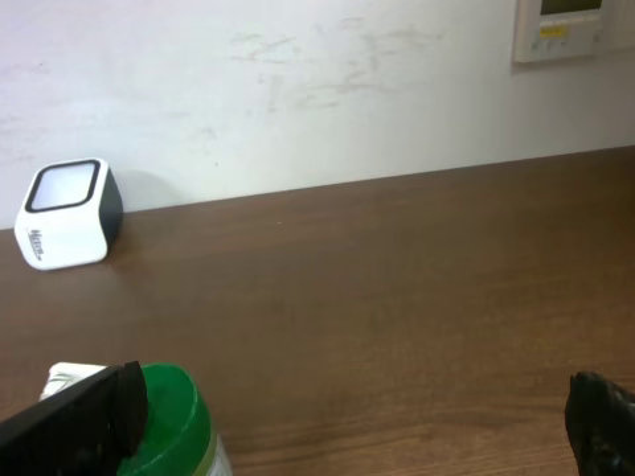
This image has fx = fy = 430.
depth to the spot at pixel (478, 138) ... 61.4 cm.
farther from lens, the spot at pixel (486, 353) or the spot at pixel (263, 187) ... The spot at pixel (263, 187).
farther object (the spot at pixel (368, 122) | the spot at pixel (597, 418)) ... The spot at pixel (368, 122).
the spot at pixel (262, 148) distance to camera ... 60.1 cm.
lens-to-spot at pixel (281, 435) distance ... 28.3 cm.
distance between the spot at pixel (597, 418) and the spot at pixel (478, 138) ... 59.3 cm.
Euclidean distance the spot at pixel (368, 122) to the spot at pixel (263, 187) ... 17.6 cm.
